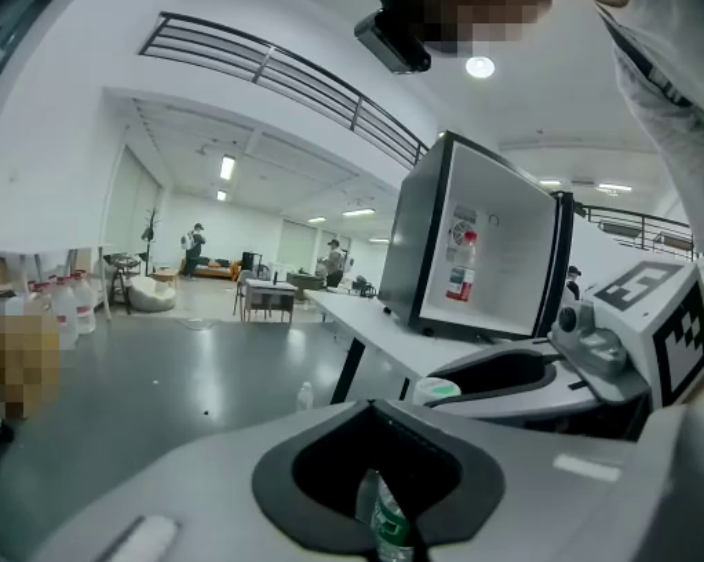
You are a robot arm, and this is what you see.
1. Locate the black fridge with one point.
<487, 241>
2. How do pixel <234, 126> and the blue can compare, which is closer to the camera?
I can't see the blue can here.
